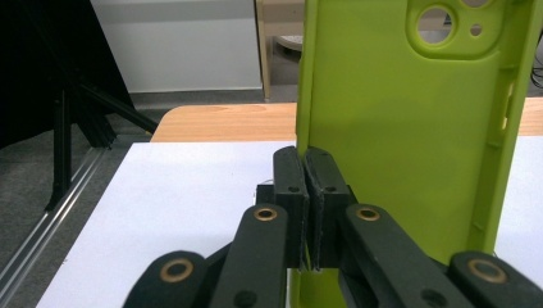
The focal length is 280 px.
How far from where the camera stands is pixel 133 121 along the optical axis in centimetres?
119.3

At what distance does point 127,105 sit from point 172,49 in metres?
0.327

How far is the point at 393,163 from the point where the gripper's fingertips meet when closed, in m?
0.053

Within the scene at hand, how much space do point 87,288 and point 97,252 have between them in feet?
0.086

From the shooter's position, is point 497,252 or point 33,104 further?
point 33,104

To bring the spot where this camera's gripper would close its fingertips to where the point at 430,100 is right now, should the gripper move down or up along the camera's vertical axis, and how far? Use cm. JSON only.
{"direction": "up", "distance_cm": 3.2}

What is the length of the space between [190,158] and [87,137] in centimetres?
125.3

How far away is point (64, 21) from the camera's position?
0.966 metres

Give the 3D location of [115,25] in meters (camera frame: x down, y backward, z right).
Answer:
(-0.557, -1.197, -0.679)

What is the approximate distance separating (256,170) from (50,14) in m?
1.133

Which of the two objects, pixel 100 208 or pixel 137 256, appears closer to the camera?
pixel 137 256

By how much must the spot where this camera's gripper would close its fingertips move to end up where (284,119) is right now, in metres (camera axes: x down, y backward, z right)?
(-0.047, -0.215, 0.005)

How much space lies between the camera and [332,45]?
12.1 centimetres

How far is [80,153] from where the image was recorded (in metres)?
1.307

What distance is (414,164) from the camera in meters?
0.134

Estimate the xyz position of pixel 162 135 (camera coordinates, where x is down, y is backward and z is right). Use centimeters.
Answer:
(-2.1, -32.8, -13.0)

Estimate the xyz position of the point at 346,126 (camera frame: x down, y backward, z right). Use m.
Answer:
(-0.013, -0.132, 0.035)

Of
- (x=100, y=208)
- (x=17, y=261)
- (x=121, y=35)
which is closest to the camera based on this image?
(x=100, y=208)

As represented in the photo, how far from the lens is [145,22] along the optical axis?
118.7 centimetres

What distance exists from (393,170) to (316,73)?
60 millimetres

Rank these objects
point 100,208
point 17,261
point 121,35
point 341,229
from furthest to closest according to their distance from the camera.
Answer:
point 121,35
point 17,261
point 100,208
point 341,229

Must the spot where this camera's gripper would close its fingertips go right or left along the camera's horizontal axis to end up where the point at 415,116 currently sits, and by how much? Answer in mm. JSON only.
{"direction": "right", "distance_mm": 57}

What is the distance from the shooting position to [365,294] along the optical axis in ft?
0.213

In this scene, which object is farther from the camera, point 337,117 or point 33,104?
point 33,104

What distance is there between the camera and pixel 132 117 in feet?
3.884

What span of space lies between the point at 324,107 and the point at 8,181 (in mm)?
1606

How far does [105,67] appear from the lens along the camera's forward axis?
1.085 m
